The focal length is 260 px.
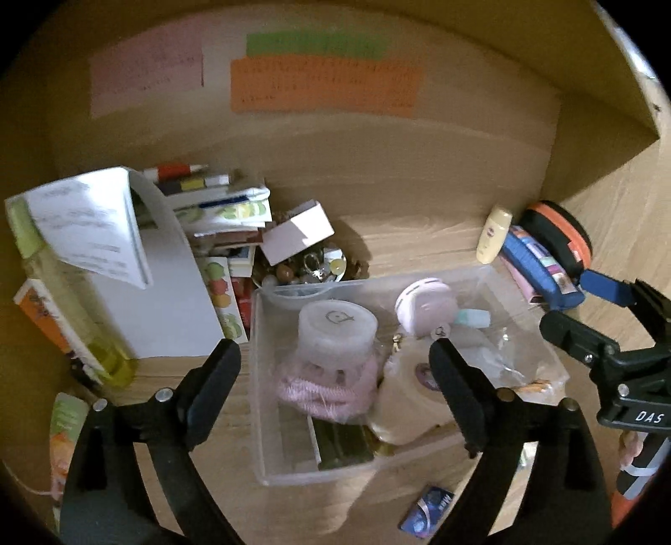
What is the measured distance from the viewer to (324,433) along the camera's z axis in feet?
0.525

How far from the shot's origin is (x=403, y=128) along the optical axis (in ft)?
0.875

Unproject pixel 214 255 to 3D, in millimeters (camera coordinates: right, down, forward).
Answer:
(-105, -14, 207)

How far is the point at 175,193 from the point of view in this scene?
19.9 cm

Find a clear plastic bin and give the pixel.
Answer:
(269,419)

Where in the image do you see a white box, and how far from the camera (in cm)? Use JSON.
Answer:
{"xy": [298, 233], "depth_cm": 24.5}

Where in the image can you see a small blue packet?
(428, 509)

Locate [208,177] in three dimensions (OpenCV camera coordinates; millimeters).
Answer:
(-119, -88, 210)

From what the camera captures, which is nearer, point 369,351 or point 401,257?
point 369,351

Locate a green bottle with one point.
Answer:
[63,289]

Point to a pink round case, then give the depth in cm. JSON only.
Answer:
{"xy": [426, 306], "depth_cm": 22.8}

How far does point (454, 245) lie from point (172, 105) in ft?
1.481

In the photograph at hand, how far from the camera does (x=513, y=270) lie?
1.197 ft

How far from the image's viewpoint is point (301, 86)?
21.4cm

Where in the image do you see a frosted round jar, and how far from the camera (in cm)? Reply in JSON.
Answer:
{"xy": [338, 327], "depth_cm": 19.6}

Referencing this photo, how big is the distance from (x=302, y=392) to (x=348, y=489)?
10.0 cm

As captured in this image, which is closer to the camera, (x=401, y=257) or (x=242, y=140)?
(x=242, y=140)

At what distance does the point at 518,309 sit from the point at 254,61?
366 mm

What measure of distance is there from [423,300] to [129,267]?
0.758 feet

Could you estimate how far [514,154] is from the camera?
0.315 meters

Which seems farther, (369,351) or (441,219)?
(441,219)

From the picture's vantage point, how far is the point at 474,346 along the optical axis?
0.636 ft

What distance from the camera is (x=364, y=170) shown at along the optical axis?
0.964 ft
